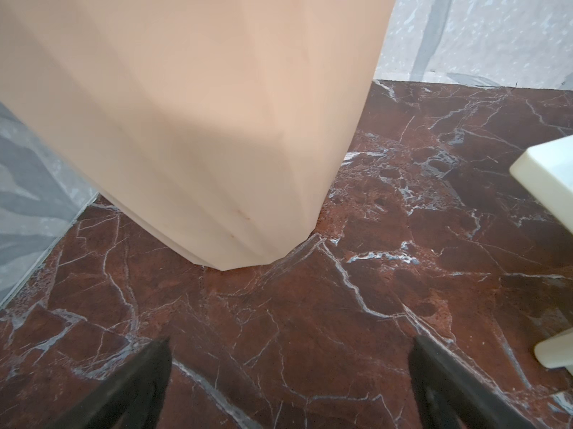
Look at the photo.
**From the flowerpot at (206, 130), how far is the point at (354, 213)?
1: 16.8 centimetres
2: 8.9 centimetres
3: 4.8 centimetres**
1: 16.8 centimetres

**how far away is the point at (439, 331) from the point at (279, 211)
1: 13.3 centimetres
2: 26.1 centimetres**
1: 13.3 centimetres

**what is distance of the point at (494, 287) to the camera
1: 7.8 centimetres
2: 17.4 centimetres
3: 11.7 centimetres**
2: 17.4 centimetres

